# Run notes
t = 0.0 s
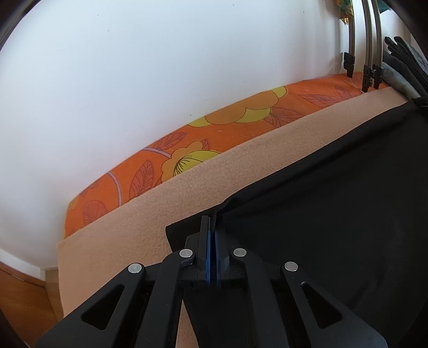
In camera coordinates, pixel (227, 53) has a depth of 16 centimeters.
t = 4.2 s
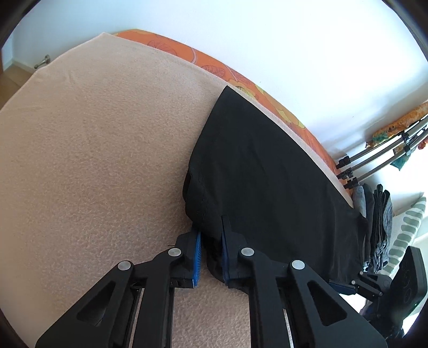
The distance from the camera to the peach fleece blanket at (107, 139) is 11 centimeters.
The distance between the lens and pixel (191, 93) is 19 centimeters.
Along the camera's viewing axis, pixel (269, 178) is 18 centimeters out.
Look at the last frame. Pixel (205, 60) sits 26 centimeters from the camera.
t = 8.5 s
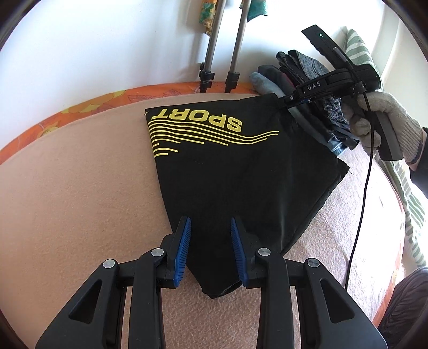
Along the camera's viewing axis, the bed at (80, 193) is 14 centimeters out.
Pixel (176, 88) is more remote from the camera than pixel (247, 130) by 12 centimeters.
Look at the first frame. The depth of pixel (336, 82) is 19 centimeters.
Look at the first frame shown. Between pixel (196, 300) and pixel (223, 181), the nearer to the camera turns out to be pixel (196, 300).
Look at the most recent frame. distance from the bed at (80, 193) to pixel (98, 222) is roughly 4 centimeters
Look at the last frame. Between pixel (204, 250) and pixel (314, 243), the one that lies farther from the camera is pixel (314, 243).
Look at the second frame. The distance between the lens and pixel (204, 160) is 15 centimeters.
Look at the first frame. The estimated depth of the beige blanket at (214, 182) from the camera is 16 centimeters.
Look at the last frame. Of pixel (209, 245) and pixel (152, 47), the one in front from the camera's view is pixel (209, 245).
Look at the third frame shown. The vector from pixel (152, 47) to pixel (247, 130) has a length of 29 centimeters.
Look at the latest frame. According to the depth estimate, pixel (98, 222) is 13 centimeters from the camera.
